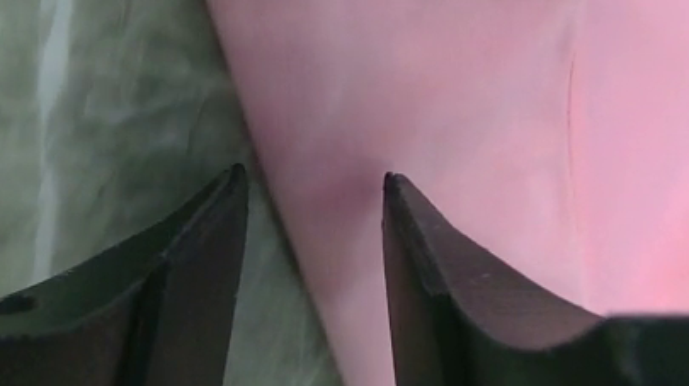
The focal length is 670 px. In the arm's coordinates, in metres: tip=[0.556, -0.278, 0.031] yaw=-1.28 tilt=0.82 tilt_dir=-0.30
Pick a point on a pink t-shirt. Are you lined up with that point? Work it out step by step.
Pink t-shirt: at (640, 111)
Where the gripper would land if lowered vertically: (293, 174)
Offset right in the image ~ 0.121 m
Offset up in the image ~ 0.002 m
Image right, in the arm's axes = (cos(yaw), sin(yaw)) = (cos(-1.28), sin(-1.28)) = (0.287, -0.958)
Image up, in the arm's axes = (-sin(yaw), cos(yaw)) = (0.958, 0.287)
Move = offset right * image right + offset up * image up = 0.121 * (0.287, -0.958) + 0.002 * (0.958, 0.287) = (0.037, -0.115) m
Goal = tip + move = (0.556, -0.278) + (0.037, -0.115) = (0.593, -0.393) m
Distance to move = sqrt(0.037**2 + (-0.115)**2) = 0.121 m
Lined up (within 0.02 m)? 0.121 >= 0.02, so no
